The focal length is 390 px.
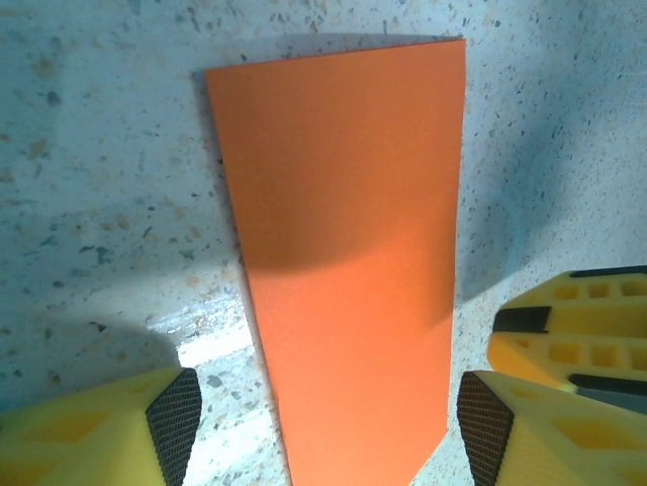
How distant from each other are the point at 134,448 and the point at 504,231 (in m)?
0.178

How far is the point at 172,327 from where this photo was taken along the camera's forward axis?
9.1cm

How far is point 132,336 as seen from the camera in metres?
0.085

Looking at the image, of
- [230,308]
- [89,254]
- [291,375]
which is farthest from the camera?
[291,375]

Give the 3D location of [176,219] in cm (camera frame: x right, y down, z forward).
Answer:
(-3.2, -0.5, 8.5)

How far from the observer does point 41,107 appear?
0.065 m

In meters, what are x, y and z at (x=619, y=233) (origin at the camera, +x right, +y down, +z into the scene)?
(0.259, -0.008, 0.341)

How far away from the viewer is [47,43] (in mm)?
63

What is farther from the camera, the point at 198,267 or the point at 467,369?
the point at 467,369

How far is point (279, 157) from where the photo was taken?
0.317ft

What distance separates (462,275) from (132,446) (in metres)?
0.145

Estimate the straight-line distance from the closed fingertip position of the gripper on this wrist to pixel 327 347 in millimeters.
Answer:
35

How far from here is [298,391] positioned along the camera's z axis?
124mm

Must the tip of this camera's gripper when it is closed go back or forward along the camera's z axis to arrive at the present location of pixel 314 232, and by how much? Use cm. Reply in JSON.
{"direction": "forward", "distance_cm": 1.8}

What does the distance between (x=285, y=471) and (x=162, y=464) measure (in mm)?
65

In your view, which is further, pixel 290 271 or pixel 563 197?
pixel 563 197

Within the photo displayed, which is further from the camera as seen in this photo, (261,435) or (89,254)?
(261,435)

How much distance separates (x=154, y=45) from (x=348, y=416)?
0.132 m

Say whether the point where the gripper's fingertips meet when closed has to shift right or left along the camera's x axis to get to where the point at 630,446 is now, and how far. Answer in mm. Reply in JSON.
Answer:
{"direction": "right", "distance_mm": 47}

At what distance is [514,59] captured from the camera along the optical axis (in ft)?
0.505

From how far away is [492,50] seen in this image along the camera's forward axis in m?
0.143

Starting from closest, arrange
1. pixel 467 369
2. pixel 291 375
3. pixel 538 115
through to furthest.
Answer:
pixel 291 375, pixel 538 115, pixel 467 369

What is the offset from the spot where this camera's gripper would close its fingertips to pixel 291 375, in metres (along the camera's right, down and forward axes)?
(-0.011, 0.006, 0.027)

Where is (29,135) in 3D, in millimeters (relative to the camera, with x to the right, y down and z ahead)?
(-49, -18, 65)

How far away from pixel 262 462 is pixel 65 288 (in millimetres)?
83

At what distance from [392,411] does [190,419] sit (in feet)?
0.330

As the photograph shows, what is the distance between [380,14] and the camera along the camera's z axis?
0.346 feet
